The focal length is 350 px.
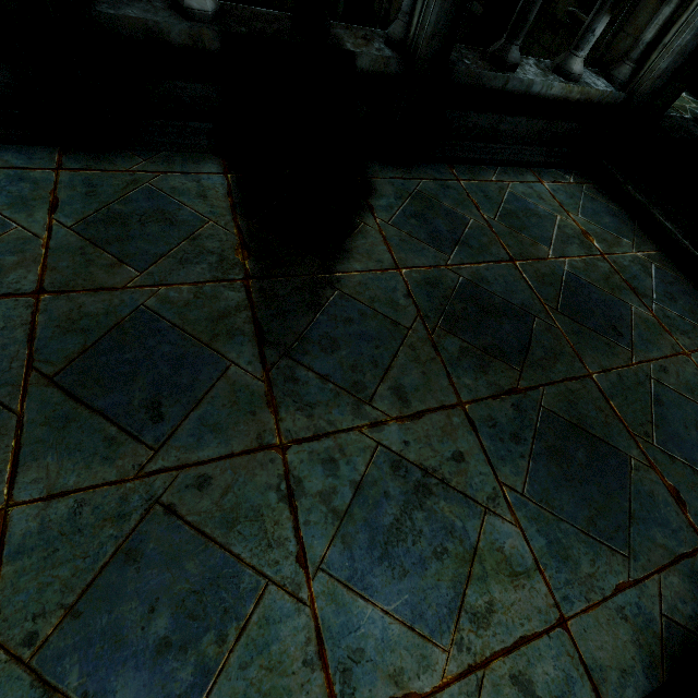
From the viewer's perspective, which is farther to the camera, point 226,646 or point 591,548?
point 591,548

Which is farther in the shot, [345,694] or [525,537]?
[525,537]

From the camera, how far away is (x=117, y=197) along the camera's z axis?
2.95m

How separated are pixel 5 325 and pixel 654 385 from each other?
5.07m

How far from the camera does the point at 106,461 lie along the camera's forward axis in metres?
1.93

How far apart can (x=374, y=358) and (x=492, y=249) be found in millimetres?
2046

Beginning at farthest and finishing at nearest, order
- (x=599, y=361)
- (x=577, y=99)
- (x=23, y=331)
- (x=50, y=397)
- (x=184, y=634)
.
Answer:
(x=577, y=99)
(x=599, y=361)
(x=23, y=331)
(x=50, y=397)
(x=184, y=634)

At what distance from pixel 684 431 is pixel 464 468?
217 centimetres

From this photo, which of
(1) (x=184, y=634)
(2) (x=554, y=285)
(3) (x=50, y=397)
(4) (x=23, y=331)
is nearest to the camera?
(1) (x=184, y=634)

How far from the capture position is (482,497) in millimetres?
2287

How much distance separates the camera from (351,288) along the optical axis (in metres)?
2.99

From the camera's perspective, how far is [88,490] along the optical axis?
184 centimetres

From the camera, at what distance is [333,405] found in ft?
7.86

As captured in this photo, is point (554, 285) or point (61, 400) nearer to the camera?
point (61, 400)

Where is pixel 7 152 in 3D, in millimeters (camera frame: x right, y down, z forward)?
(-2884, -1660, 2943)

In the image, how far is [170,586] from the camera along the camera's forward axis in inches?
67.4

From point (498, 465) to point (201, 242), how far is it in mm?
2868

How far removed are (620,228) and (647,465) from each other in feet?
11.0

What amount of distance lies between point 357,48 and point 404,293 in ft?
7.79

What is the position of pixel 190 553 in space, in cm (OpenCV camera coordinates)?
(-82, 105, 180)

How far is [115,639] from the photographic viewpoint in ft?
5.16

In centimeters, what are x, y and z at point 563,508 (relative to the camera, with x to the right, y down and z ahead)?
(145, 108, 237)

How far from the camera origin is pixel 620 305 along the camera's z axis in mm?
3697
